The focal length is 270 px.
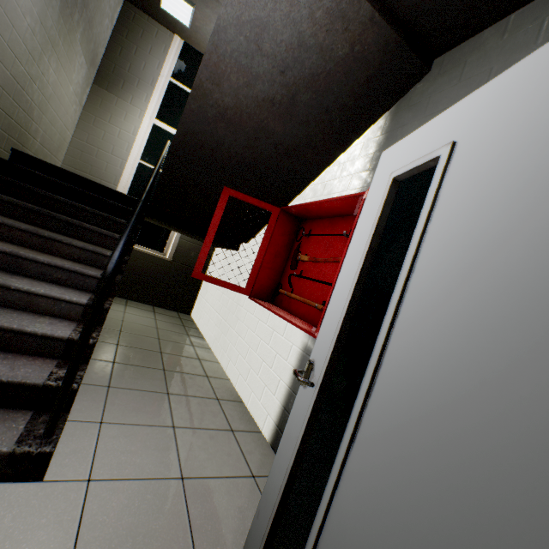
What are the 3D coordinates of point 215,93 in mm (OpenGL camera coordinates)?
(-512, 1573, -2391)

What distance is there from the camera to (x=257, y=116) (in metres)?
2.54

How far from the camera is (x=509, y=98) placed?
0.71 metres

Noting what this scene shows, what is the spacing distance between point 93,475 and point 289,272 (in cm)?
217

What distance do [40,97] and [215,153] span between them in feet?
7.81

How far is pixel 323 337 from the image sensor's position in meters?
1.24

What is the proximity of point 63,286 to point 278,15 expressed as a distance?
2.60 m

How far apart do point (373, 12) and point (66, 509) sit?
3338 mm

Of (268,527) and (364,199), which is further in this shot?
(364,199)

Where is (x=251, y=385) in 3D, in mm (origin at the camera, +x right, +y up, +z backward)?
(-240, -1175, -2902)

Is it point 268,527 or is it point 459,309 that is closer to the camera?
point 459,309

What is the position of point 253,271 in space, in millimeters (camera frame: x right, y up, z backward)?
(-223, 32, -2916)

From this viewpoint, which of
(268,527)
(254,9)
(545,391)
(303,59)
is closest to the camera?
(545,391)

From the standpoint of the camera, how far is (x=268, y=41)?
2.03 m

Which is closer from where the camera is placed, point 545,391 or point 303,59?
point 545,391

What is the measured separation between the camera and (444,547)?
19.7 inches

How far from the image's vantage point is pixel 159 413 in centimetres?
224

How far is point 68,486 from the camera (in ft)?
4.54

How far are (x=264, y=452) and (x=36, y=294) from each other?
2.08m

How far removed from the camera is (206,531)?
1408 millimetres

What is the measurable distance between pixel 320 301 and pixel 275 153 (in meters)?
1.63

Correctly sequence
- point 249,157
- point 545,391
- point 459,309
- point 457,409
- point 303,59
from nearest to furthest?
point 545,391 → point 457,409 → point 459,309 → point 303,59 → point 249,157

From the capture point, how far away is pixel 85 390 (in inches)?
86.0
